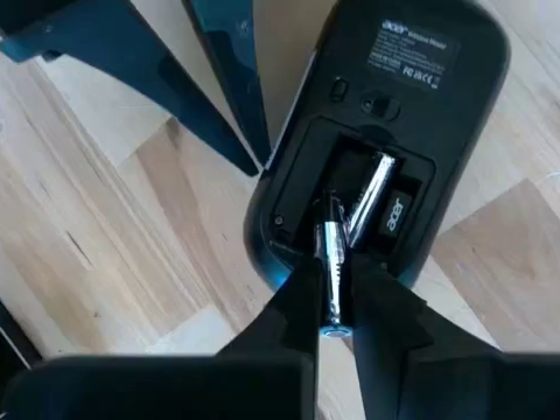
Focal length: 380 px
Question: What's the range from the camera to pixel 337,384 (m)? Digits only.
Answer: 0.155

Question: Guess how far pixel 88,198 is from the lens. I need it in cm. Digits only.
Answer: 17.8

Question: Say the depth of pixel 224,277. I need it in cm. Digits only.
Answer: 16.4

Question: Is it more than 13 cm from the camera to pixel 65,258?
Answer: Yes.

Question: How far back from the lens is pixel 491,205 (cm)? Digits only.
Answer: 13.2

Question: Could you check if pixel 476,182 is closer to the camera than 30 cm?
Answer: Yes.

